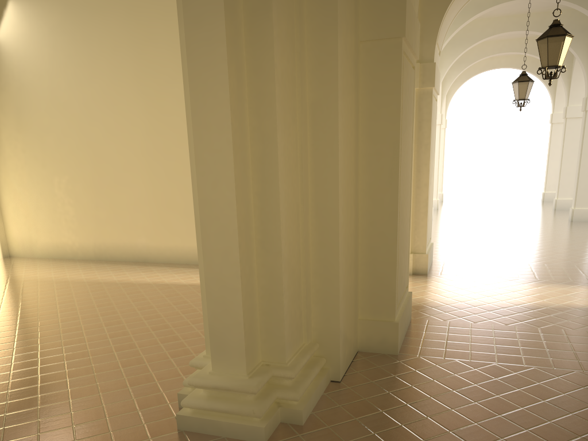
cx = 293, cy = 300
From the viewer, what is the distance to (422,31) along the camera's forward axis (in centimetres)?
920

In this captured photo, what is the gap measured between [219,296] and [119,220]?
9.02 meters

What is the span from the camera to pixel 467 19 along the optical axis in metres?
13.4

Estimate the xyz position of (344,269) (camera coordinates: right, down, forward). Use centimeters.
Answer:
(54, -33, 538)

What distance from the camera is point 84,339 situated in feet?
23.4

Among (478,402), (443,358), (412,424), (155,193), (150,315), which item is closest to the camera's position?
(412,424)

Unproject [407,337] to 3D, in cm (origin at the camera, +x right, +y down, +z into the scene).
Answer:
(153, 50, 679)

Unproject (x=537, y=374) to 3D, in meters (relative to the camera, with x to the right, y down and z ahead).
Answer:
(2.69, 0.81, 5.57)

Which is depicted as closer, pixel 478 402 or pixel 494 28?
pixel 478 402

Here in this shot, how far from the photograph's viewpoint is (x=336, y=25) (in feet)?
15.0

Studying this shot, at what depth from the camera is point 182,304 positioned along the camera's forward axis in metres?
8.75

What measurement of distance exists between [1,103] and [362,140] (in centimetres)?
1113

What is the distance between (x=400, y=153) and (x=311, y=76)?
1.48m

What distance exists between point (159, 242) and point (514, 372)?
903 centimetres

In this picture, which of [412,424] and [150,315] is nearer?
[412,424]

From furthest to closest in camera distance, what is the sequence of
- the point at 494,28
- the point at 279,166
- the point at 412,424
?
the point at 494,28, the point at 412,424, the point at 279,166

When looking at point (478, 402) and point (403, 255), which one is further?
point (403, 255)

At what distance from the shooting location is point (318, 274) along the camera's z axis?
207 inches

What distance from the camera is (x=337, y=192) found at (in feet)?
16.3

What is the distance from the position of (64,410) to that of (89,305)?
4.08 meters

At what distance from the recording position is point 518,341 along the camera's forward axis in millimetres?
6522

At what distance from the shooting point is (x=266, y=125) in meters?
4.24

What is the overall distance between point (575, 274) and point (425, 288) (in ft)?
10.6
